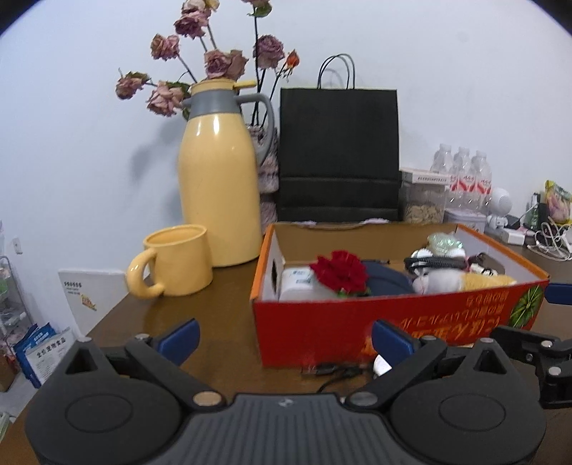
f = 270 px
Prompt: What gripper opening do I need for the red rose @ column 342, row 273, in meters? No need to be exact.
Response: approximately 0.05 meters

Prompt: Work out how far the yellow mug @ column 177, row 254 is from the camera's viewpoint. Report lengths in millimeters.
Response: approximately 324 millimeters

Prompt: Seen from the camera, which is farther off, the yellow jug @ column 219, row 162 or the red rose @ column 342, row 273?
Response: the yellow jug

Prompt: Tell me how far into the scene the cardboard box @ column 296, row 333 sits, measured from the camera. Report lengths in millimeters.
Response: approximately 200 millimeters

